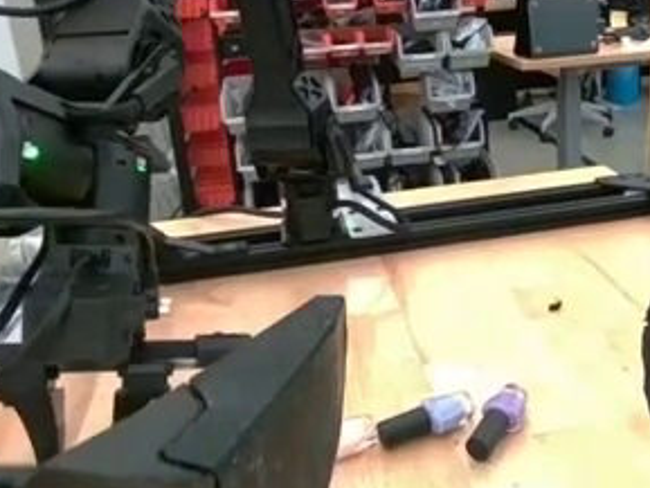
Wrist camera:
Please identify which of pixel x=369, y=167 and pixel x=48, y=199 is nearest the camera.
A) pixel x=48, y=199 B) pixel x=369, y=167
A
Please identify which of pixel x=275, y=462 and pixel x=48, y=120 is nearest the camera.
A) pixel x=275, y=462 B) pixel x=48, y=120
A
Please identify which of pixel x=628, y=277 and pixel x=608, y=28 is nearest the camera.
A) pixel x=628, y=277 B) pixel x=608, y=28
A
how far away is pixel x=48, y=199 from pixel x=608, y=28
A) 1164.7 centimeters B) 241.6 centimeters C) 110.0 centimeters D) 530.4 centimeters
B
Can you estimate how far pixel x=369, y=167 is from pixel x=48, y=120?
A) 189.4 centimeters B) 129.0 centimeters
A
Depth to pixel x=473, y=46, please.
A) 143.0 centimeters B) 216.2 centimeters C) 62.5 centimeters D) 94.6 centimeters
B
